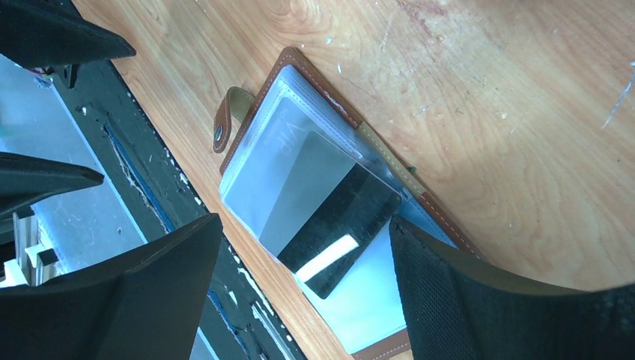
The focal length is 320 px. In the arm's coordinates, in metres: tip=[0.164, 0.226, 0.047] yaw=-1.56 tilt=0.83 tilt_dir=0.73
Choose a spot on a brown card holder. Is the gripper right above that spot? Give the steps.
Brown card holder: pixel (239, 105)
Spot straight below the gripper: (320, 210)
Gap right in the image ≈ -0.065 m
Gap up in the image ≈ 0.049 m
Image right, in the arm's axes = (cos(yaw), sin(yaw)) = (cos(-1.56), sin(-1.56)) = (0.011, -1.000)
Image up, in the arm's axes = (-sin(yaw), cos(yaw)) = (1.000, 0.011)
Move = gap right × image right + gap up × image up = -0.065 × (0.011, -1.000) + 0.049 × (1.000, 0.011) = (0.048, 0.066) m
Goal = tip + move = (0.164, 0.226) + (0.048, 0.066) = (0.212, 0.292) m
Length of the move = √(0.048² + 0.066²) = 0.082 m
Lined up (within 0.02 m)? 0.082 ≥ 0.02, so no
